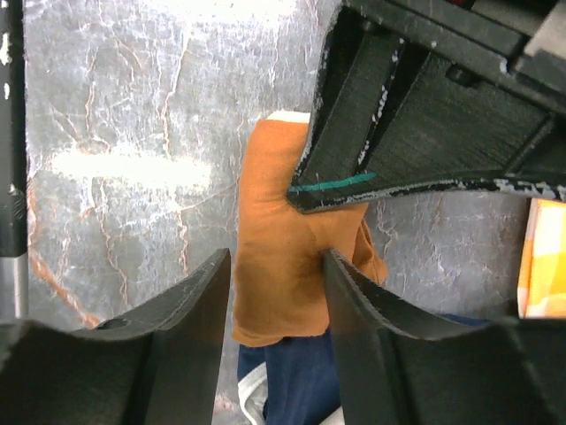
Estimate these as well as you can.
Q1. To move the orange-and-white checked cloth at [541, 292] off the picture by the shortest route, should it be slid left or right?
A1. right

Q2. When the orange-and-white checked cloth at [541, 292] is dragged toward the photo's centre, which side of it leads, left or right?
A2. left

